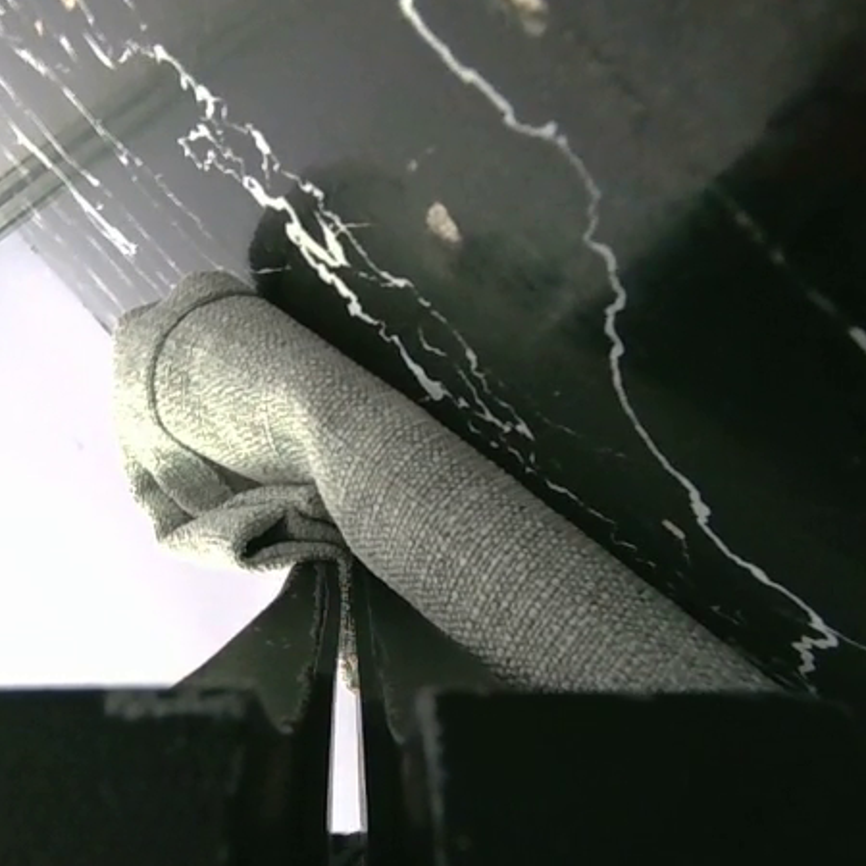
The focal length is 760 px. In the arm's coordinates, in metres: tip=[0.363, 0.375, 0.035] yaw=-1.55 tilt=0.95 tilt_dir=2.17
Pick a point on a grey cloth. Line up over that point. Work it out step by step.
Grey cloth: pixel (270, 455)
Spot straight below the gripper: (426, 495)
Gap right in the picture: about -0.019 m
Gap up in the picture: about 0.030 m
Picture right, in the arm's axes = (cos(yaw), sin(yaw)) = (cos(-1.55), sin(-1.55)) = (0.021, -1.000)
Picture up, in the arm's axes = (-sin(yaw), cos(yaw)) = (1.000, 0.021)
Move = gap right * picture right + gap up * picture up = -0.019 * (0.021, -1.000) + 0.030 * (1.000, 0.021) = (0.030, 0.020) m
Target = tip + move = (0.363, 0.375) + (0.030, 0.020) = (0.393, 0.395) m
Length of the move = sqrt(0.030^2 + 0.020^2) = 0.036 m
Lined up to begin with (within 0.02 m)? 0.036 >= 0.02, so no
